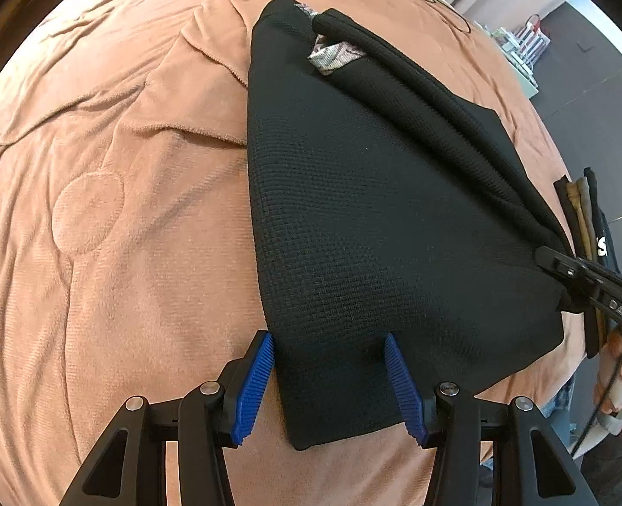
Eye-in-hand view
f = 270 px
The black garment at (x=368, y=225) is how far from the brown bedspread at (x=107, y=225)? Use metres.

0.131

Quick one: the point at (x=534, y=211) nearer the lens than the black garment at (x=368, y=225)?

no

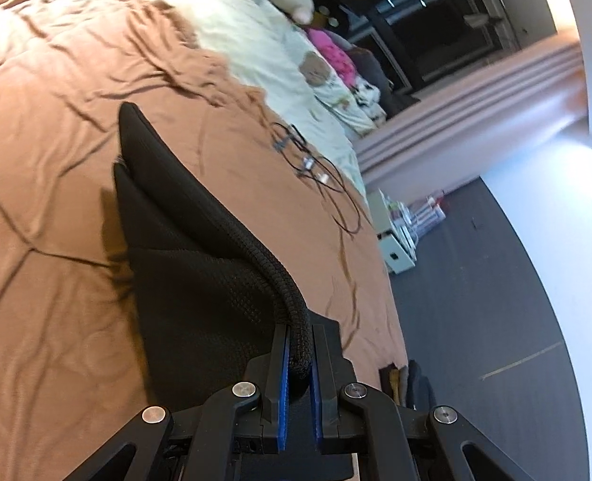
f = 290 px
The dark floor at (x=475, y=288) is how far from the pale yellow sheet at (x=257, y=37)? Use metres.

1.726

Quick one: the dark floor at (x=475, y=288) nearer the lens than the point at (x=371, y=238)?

no

